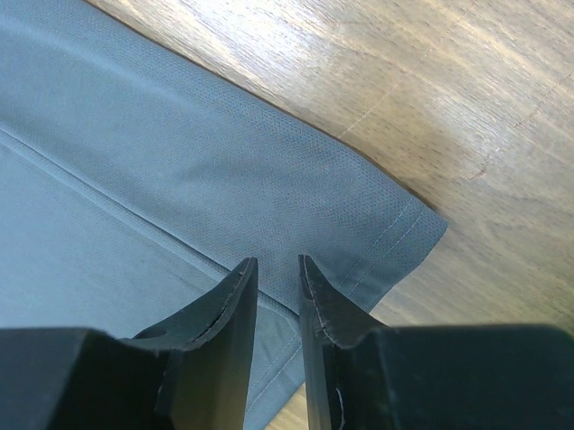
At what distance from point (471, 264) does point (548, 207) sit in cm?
3.8

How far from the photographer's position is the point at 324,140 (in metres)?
0.157

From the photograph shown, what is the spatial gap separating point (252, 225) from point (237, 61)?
0.250 feet

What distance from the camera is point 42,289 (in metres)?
0.237

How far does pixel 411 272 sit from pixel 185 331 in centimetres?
12.3

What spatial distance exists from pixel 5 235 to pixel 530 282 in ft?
0.980

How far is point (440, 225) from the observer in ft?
0.505

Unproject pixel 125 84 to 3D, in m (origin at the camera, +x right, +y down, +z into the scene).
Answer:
(-0.079, -0.064, 0.174)

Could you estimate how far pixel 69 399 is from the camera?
32 mm

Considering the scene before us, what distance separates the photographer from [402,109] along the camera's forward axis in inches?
5.78

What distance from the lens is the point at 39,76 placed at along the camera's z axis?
0.185 metres

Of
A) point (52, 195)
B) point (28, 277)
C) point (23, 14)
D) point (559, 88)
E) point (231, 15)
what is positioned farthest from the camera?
point (28, 277)

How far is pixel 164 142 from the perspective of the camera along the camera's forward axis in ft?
0.586

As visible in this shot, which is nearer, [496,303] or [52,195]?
[496,303]

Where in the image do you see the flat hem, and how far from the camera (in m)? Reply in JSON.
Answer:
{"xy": [397, 248], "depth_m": 0.159}

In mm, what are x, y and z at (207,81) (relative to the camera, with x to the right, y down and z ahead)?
(-36, -61, 163)

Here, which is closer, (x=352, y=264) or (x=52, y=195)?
(x=352, y=264)

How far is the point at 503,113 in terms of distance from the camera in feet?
0.452
